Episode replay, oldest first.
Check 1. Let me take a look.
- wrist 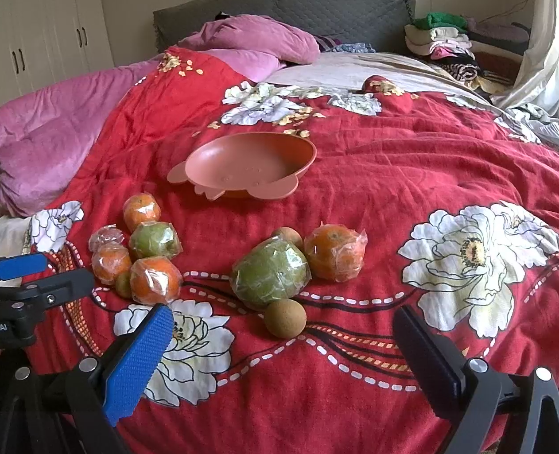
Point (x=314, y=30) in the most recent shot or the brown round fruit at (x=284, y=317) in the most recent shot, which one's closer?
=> the brown round fruit at (x=284, y=317) in the most recent shot
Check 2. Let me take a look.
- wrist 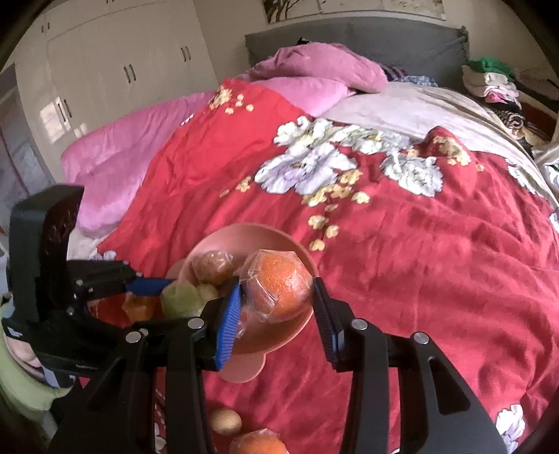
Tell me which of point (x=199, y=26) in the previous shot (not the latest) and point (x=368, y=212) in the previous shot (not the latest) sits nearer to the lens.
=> point (x=368, y=212) in the previous shot (not the latest)
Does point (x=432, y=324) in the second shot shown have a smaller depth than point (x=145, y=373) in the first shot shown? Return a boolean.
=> false
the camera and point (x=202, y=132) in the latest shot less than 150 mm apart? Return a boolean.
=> false
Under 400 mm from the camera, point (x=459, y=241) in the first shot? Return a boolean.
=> true
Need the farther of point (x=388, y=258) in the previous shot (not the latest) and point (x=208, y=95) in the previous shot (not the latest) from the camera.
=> point (x=208, y=95) in the previous shot (not the latest)
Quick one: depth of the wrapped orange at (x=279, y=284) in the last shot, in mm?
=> 102 mm
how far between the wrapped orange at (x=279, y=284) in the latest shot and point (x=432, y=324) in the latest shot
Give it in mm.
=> 135 mm
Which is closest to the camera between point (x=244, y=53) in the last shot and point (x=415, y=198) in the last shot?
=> point (x=415, y=198) in the last shot
